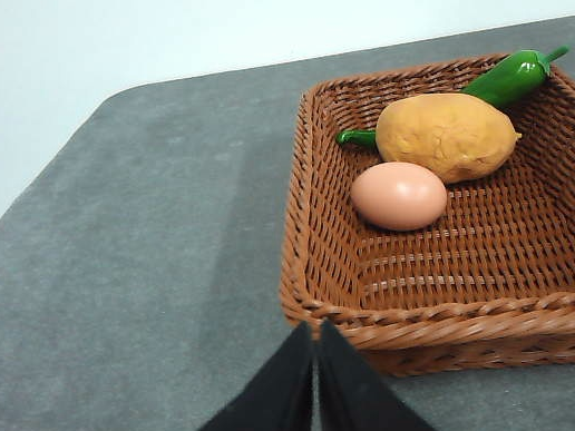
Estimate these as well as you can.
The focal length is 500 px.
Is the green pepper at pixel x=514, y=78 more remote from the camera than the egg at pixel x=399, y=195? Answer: yep
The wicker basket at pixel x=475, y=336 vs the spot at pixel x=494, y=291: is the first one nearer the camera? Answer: yep
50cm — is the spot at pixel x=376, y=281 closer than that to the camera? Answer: yep
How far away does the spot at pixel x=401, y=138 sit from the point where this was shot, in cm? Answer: Depth: 33.7cm.
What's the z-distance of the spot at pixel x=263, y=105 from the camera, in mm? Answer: Roughly 596mm from the viewpoint.
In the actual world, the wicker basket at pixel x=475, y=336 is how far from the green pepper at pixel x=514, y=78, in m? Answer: My estimate is 0.242m.
